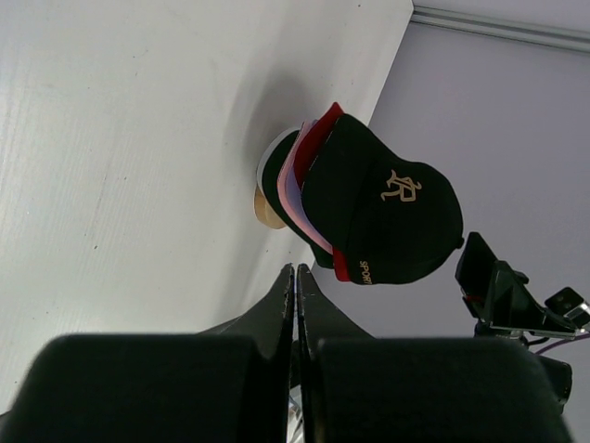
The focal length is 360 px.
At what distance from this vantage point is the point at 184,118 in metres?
0.373

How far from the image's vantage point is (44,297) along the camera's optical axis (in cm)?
32.1

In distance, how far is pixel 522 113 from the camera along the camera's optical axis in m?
0.772

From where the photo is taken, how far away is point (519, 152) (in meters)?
0.779

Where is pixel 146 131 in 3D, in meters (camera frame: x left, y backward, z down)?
(0.140, -0.340, -0.084)

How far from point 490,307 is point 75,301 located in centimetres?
46.3

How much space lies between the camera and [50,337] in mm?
343

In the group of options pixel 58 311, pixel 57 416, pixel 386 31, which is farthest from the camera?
pixel 386 31

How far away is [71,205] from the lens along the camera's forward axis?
0.307m

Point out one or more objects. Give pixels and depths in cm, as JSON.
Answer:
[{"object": "hats", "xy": [378, 216], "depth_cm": 44.0}]

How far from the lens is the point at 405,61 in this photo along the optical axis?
0.869m

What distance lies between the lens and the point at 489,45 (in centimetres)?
79.2

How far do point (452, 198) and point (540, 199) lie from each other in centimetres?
44.6

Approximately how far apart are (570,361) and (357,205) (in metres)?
0.599

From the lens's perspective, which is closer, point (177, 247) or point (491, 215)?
point (177, 247)

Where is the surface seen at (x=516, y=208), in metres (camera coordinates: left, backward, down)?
(-0.486, -0.785, -0.028)

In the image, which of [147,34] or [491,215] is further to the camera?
[491,215]

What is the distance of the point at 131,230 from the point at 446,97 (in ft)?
2.481
